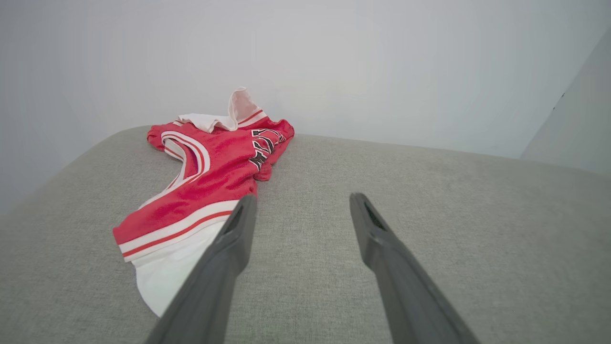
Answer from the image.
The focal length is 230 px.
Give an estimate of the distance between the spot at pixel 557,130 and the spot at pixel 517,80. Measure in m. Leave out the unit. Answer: 0.249
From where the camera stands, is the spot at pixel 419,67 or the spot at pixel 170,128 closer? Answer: spot at pixel 170,128
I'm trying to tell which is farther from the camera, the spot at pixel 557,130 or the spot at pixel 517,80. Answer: spot at pixel 557,130
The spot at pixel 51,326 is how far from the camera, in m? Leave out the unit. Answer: 0.164
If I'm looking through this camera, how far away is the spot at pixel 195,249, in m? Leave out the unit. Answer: 0.204
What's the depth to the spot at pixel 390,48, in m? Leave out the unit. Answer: 0.508
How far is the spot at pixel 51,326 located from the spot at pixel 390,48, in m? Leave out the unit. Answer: 0.636
